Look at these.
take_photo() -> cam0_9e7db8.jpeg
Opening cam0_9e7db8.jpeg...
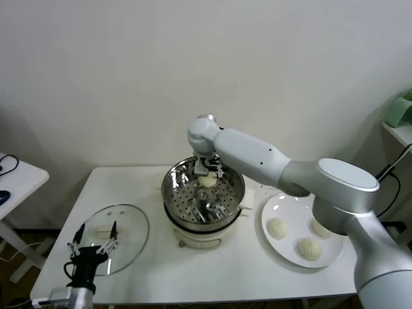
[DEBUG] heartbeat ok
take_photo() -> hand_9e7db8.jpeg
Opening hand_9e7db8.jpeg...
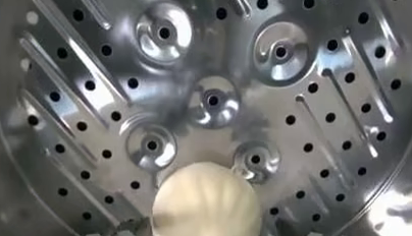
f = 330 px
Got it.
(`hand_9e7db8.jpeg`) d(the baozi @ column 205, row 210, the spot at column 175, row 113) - 6.9 centimeters
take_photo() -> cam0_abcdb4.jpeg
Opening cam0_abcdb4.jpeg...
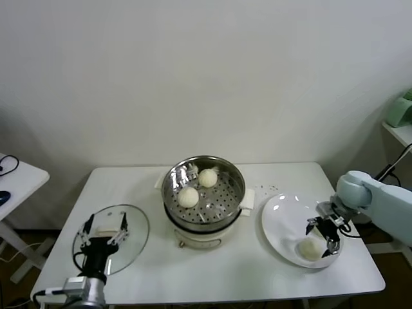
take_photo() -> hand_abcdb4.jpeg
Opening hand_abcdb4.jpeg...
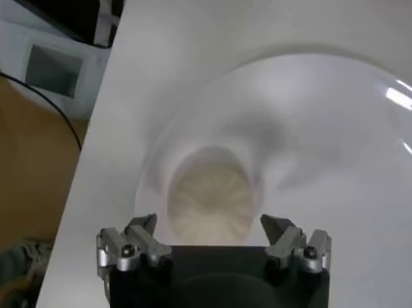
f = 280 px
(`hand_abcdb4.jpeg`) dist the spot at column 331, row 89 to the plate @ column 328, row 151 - 5.9 centimeters
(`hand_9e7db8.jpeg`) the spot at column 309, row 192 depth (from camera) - 24.2 centimeters
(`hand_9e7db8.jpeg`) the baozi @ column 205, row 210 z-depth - 22.0 centimeters
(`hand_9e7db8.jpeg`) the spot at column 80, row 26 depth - 20.4 centimeters
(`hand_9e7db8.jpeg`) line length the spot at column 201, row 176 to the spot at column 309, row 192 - 8.5 centimeters
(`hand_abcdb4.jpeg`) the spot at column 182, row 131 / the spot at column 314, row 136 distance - 12.9 centimeters
